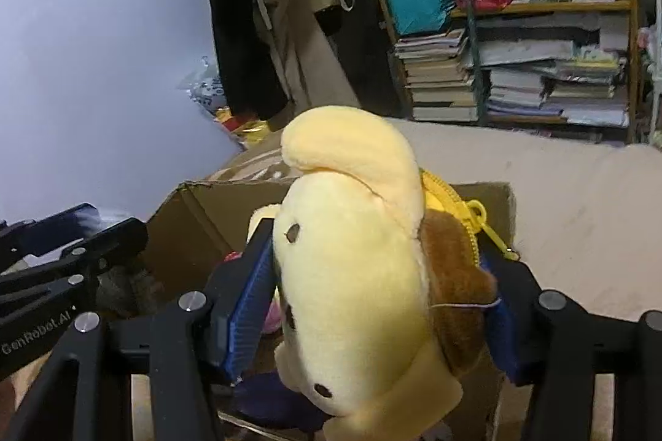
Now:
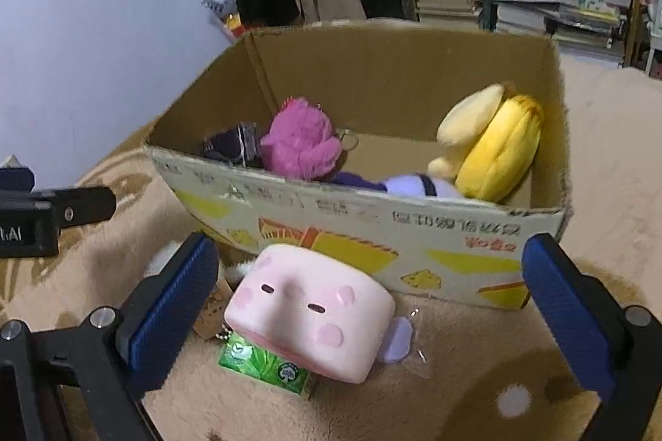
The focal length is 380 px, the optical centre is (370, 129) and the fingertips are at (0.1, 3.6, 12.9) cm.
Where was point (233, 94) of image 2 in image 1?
[179, 240]
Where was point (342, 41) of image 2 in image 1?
[271, 191]
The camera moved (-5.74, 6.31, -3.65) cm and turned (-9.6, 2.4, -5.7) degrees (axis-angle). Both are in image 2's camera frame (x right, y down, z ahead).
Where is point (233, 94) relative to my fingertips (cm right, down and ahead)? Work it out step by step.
Same point in image 1: (179, 240)
Lens distortion: too large to triangulate
Estimated depth: about 30.1 cm
Right of the camera: about -11.4 cm
Down from the camera: about -2.9 cm
Offset = (right, down, depth) - fingertips = (-11.4, -2.9, 30.1) - (0.1, 3.6, 12.9) = (-11.5, -6.5, 17.2) cm
Between the fingers? no
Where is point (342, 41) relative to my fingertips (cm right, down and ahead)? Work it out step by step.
Same point in image 1: (271, 191)
Lens distortion: small
Corrected for the turn = (271, 191) rotated by (9.6, -2.4, 5.7) degrees = (252, 116)
Disparity in x = 252 - 342 = -90 px
Pixels from centre = 252 - 370 = -118 px
Depth = (focal length * move right - pixels from centre * move ahead) / disparity = (380 * (-5.74) - (-118) * (-3.65)) / (-90) = (-2181.2 - 430.7) / (-90) = -2611.9 / (-90) = 29.0 cm
Right of the camera: about -2.2 cm
Down from the camera: about -6.9 cm
Offset = (right, down, depth) - fingertips = (-2.2, -6.9, 29.0) - (0.1, 3.6, 12.9) = (-2.3, -10.5, 16.1) cm
Between the fingers? no
